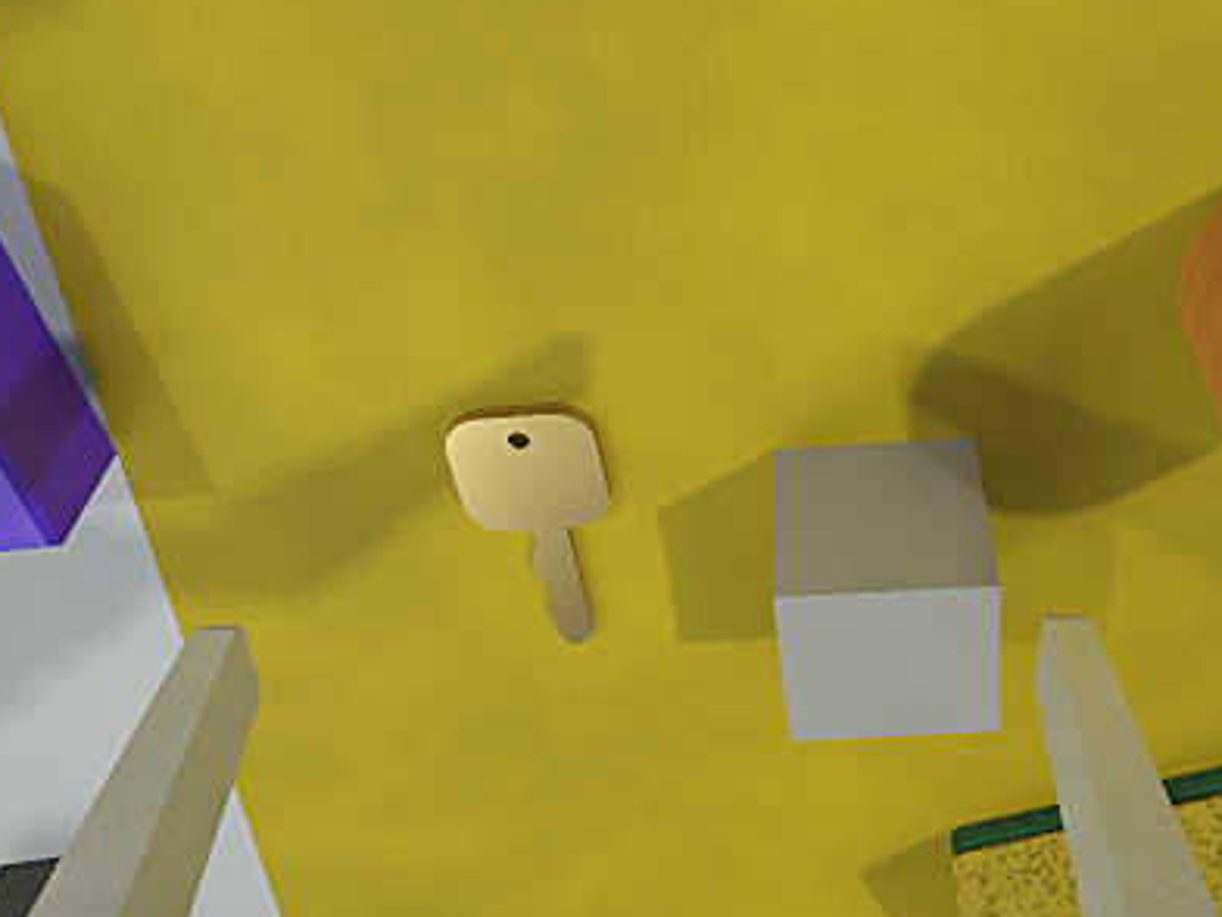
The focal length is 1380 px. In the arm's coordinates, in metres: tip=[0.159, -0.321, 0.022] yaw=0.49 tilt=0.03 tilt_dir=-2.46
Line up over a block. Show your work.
Block: at (886, 591)
Going straight down, the gripper lands at: (697, 154)
Error right in the image ≈ 0.030 m
Error up in the image ≈ -0.060 m
Image right, in the arm's axes = (cos(yaw), sin(yaw)) = (cos(0.49), sin(0.49)) = (0.882, 0.471)
Image up, in the arm's axes = (-sin(yaw), cos(yaw)) = (-0.471, 0.882)
Move = error right × image right + error up × image up = 0.030 × (0.882, 0.471) + (-0.060) × (-0.471, 0.882) = (0.055, -0.039) m
Goal = tip + move = (0.159, -0.321) + (0.055, -0.039) = (0.214, -0.360) m
Distance to move = √(0.055² + (-0.039)²) = 0.067 m
Lined up already (within 0.02 m)? 0.067 ≥ 0.02, so no
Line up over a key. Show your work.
Key: at (537, 491)
Going straight down, the gripper lands at: (697, 154)
Error right in the image ≈ -0.033 m
Error up in the image ≈ -0.070 m
Image right, in the arm's axes = (cos(yaw), sin(yaw)) = (cos(0.49), sin(0.49)) = (0.882, 0.471)
Image up, in the arm's axes = (-sin(yaw), cos(yaw)) = (-0.471, 0.882)
Move = error right × image right + error up × image up = -0.033 × (0.882, 0.471) + (-0.070) × (-0.471, 0.882) = (0.004, -0.077) m
Goal = tip + move = (0.159, -0.321) + (0.004, -0.077) = (0.163, -0.398) m
Distance to move = √(0.004² + (-0.077)²) = 0.077 m
Lined up already (within 0.02 m)? 0.077 ≥ 0.02, so no
